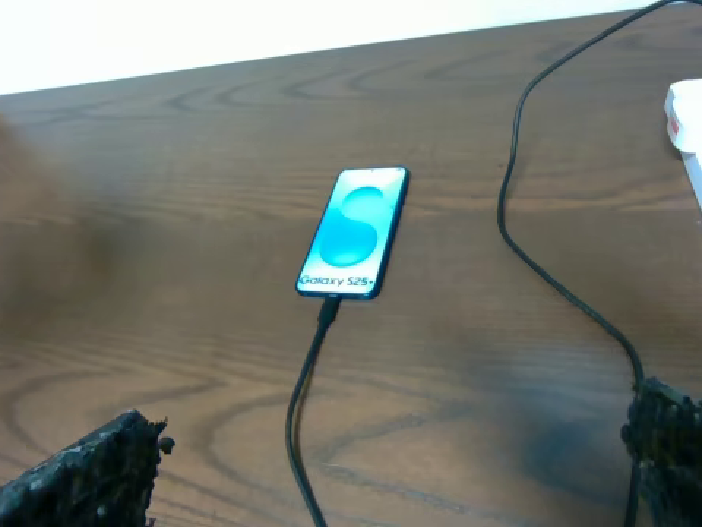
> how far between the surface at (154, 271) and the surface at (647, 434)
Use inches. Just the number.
18.9
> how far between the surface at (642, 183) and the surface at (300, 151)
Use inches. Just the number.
14.0
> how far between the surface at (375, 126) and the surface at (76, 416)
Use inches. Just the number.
16.1
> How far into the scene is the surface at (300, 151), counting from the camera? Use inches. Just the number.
21.9
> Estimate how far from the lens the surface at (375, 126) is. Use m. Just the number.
0.549
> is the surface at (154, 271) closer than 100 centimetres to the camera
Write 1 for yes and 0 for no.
1
